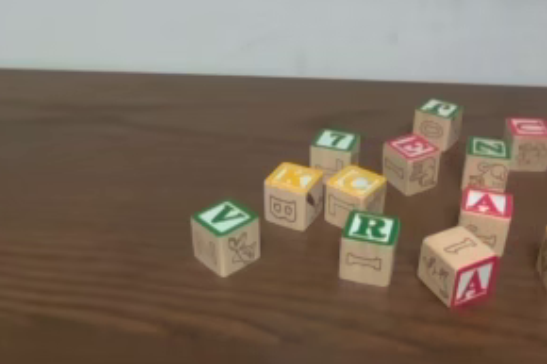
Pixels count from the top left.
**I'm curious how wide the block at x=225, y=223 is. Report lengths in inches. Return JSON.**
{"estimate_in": 1.7}

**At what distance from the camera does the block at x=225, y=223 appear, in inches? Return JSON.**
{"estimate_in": 14.2}

